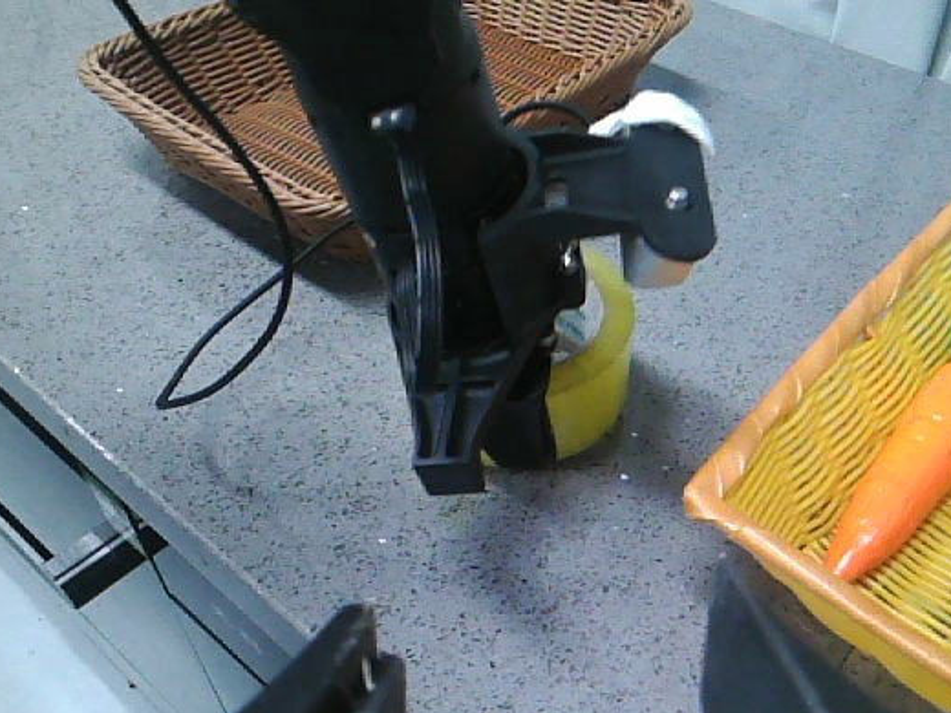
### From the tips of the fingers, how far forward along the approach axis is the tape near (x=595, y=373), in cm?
For the fingertips to be even with the tape near (x=595, y=373), the arm must advance 27.4 cm.

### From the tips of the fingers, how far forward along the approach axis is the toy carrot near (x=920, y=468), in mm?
The approach-axis offset between the TCP and the toy carrot near (x=920, y=468) is 247 mm.

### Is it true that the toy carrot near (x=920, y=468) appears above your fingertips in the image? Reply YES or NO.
YES.

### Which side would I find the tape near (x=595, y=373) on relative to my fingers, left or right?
The lateral correction needed for the tape near (x=595, y=373) is to the right.

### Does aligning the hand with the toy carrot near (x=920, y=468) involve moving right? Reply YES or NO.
YES

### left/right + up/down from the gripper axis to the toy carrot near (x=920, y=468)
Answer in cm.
The in-plane displacement from the gripper axis to the toy carrot near (x=920, y=468) amounts to 15.7 cm right and 8.1 cm down.

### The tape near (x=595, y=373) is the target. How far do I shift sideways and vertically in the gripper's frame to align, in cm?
In the gripper frame, pointing the fingers straight at the tape near (x=595, y=373) calls for a shift of 2.3 cm right and 4.8 cm down.

